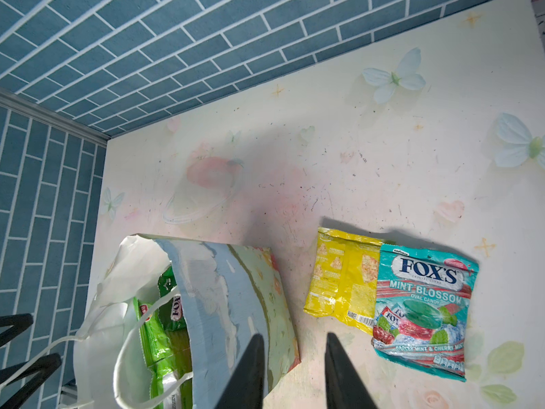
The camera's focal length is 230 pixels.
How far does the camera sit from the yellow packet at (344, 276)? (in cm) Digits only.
37.9
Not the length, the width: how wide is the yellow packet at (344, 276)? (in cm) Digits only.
10.4
